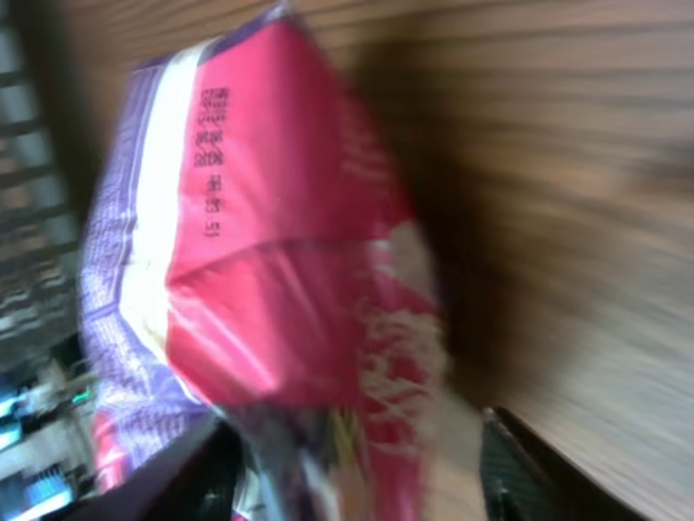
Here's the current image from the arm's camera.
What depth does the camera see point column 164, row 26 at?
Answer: Roughly 24.4 centimetres.
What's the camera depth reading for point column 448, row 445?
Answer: About 19.5 centimetres from the camera.
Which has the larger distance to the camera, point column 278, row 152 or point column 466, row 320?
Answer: Point column 466, row 320 is the farther one.
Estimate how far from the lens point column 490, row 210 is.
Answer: Somewhere near 14.1 centimetres.
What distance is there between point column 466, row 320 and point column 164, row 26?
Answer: 21.3 centimetres or so.
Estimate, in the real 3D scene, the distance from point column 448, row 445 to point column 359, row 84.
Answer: It comes to 14.7 centimetres.
